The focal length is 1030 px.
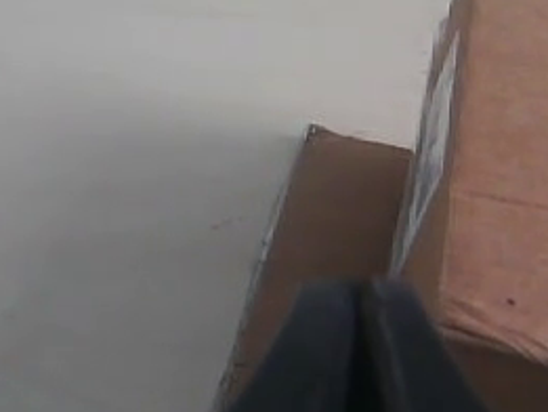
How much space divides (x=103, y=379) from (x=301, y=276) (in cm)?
7.5

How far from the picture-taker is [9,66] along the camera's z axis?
1.480ft

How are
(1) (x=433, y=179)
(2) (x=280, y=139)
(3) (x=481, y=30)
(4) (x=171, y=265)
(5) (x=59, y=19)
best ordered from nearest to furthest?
(1) (x=433, y=179) < (3) (x=481, y=30) < (4) (x=171, y=265) < (2) (x=280, y=139) < (5) (x=59, y=19)

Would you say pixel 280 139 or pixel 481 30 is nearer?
pixel 481 30

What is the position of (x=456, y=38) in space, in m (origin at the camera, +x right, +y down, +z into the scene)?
(0.057, -0.052, 0.317)

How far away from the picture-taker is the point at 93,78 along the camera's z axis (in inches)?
17.68

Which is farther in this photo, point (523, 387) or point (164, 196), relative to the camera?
point (164, 196)

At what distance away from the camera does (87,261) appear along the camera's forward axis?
0.370m

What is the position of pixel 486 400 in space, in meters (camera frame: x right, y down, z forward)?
(0.045, 0.040, 0.221)

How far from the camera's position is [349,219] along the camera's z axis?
390 mm

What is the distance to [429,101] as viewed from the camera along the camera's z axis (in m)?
0.346

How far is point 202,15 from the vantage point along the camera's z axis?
0.491 meters

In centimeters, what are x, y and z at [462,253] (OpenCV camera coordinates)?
(4.2, 1.1, 23.2)

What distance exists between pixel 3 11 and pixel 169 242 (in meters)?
0.169

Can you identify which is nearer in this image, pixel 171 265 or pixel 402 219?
pixel 402 219

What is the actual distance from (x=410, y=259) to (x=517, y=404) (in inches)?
2.25

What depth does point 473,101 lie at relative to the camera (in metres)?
0.275

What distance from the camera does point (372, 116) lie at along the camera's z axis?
1.454 ft

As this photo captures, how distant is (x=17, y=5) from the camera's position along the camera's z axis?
48.5 centimetres

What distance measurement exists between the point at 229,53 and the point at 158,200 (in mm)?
103

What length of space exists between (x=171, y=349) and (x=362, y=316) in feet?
0.801

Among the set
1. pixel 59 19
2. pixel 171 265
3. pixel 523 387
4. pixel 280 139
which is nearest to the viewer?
pixel 523 387

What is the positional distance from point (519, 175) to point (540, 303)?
42 millimetres
